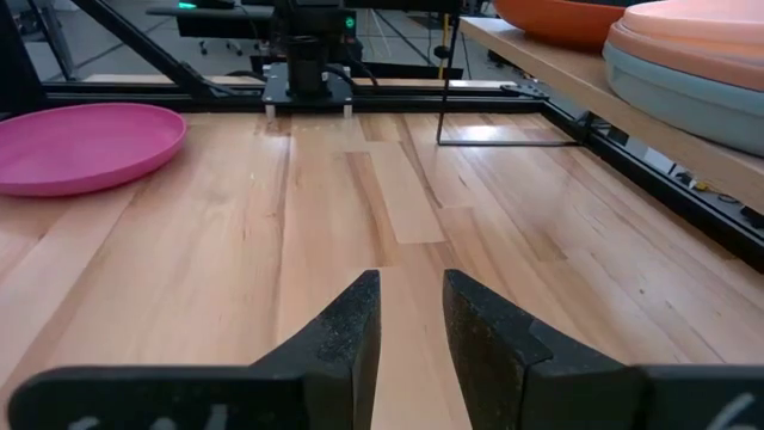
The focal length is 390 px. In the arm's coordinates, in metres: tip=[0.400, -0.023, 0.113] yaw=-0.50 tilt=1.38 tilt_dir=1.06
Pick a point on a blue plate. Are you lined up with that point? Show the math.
Blue plate: pixel (712, 108)
Going straight down, the gripper lands: below the picture
Offset right in the picture ~ 0.109 m
Offset up in the picture ~ 0.059 m
Picture right, in the arm's axes = (cos(yaw), sin(yaw)) = (cos(-0.50), sin(-0.50)) = (0.878, -0.479)
Picture up, in the arm's axes = (-sin(yaw), cos(yaw)) = (0.479, 0.878)
Move = offset right * picture right + offset up * picture up = 0.109 * (0.878, -0.479) + 0.059 * (0.479, 0.878) = (0.124, 0.000) m
New position = tip + move = (0.400, -0.023) + (0.124, 0.000) = (0.524, -0.023) m
Distance to move = sqrt(0.124**2 + 0.000**2) = 0.124 m
Lined up (within 0.02 m)? 0.124 >= 0.02, so no
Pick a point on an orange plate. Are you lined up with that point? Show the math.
Orange plate: pixel (568, 24)
Going straight down, the gripper lands: below the picture
Offset right in the picture ~ 0.117 m
Offset up in the picture ~ 0.216 m
Picture right, in the arm's axes = (cos(yaw), sin(yaw)) = (cos(-0.50), sin(-0.50)) = (0.878, -0.479)
Picture up, in the arm's axes = (-sin(yaw), cos(yaw)) = (0.479, 0.878)
Move = offset right * picture right + offset up * picture up = 0.117 * (0.878, -0.479) + 0.216 * (0.479, 0.878) = (0.206, 0.134) m
New position = tip + move = (0.400, -0.023) + (0.206, 0.134) = (0.606, 0.111) m
Distance to move = sqrt(0.206**2 + 0.134**2) = 0.246 m
Lined up (within 0.02 m)? 0.246 >= 0.02, so no
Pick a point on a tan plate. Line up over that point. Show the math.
Tan plate: pixel (741, 73)
Going straight down, the gripper lands: below the picture
Offset right in the picture ~ 0.108 m
Offset up in the picture ~ 0.053 m
Picture right, in the arm's axes = (cos(yaw), sin(yaw)) = (cos(-0.50), sin(-0.50)) = (0.878, -0.479)
Picture up, in the arm's axes = (-sin(yaw), cos(yaw)) = (0.479, 0.878)
Move = offset right * picture right + offset up * picture up = 0.108 * (0.878, -0.479) + 0.053 * (0.479, 0.878) = (0.120, -0.005) m
New position = tip + move = (0.400, -0.023) + (0.120, -0.005) = (0.520, -0.028) m
Distance to move = sqrt(0.120**2 + (-0.005)**2) = 0.120 m
Lined up already (within 0.02 m)? 0.120 >= 0.02, so no
